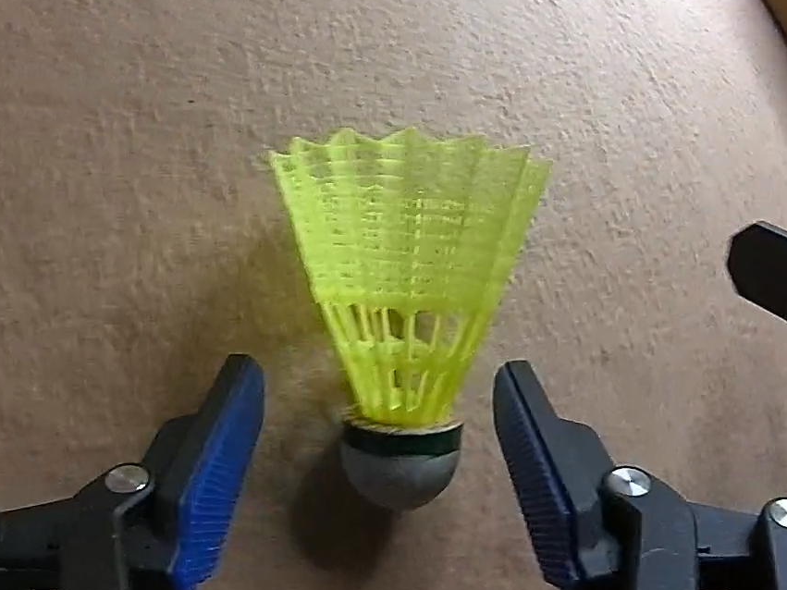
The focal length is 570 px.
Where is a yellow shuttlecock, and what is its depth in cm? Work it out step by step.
Pixel: (409, 225)
Endpoints: (352, 394), (419, 131)
Size in the image = √((419 − 352)² + (394 − 131)²) = 271 px
Actual size ≈ 5.5 cm
Distance = focal length × actual size / size in the image = 570 × 5.5 / 271 = 11.6 cm
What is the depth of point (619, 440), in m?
0.15
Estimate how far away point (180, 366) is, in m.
0.13
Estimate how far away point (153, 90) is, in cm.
14.9
